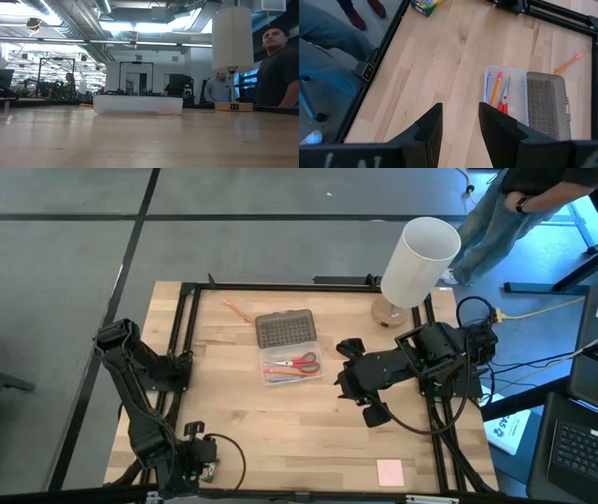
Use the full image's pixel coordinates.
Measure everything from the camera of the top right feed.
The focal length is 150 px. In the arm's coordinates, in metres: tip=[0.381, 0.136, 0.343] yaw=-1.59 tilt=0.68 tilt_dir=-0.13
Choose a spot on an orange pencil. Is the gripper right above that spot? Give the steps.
Orange pencil: pixel (495, 91)
Where the gripper would land: (439, 127)
Offset right in the picture ~ 0.178 m
Offset up in the picture ~ 0.116 m
Picture right, in the arm's axes = (cos(yaw), sin(yaw)) = (cos(-1.59), sin(-1.59)) = (-0.019, -1.000)
Picture up, in the arm's axes = (-sin(yaw), cos(yaw)) = (1.000, -0.019)
Move = offset right * picture right + offset up * picture up = 0.178 * (-0.019, -1.000) + 0.116 * (1.000, -0.019) = (0.113, -0.180) m
New position = tip + move = (0.381, 0.136) + (0.113, -0.180) = (0.494, -0.044) m
Length of the move = sqrt(0.113**2 + (-0.180)**2) = 0.213 m
Lined up (within 0.02 m)? 0.213 >= 0.02, so no
